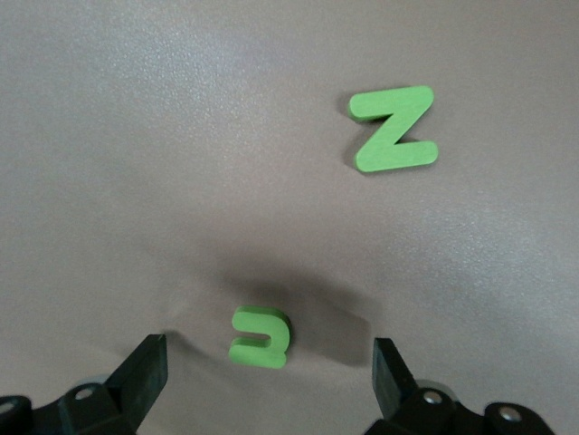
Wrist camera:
**Question:** What's the depth of the point at (192,299) in this frame, in centimetres? Round it.
**Answer:** The camera is 15 cm from the point at (192,299).

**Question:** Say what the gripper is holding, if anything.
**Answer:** Nothing

**Question:** Please tell me the depth of the small green letter @ (279,336) as seen from the camera. (in centimetres) Round it.
**Answer:** Its depth is about 15 cm.

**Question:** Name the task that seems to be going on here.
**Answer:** Picking up a letter, it seems

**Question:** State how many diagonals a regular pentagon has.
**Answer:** A regular pentagon has five diagonals.

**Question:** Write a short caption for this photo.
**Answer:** Two green letters on a grey surface

